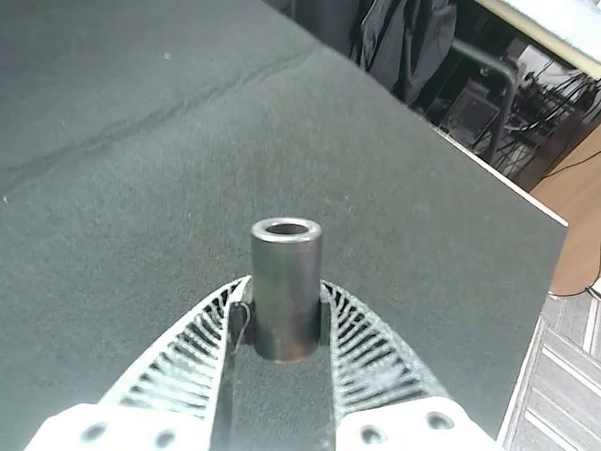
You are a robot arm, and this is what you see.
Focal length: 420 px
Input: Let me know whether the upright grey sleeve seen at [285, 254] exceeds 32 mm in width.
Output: no
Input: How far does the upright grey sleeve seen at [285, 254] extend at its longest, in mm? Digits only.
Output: 42
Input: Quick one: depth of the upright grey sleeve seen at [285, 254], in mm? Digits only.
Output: 114
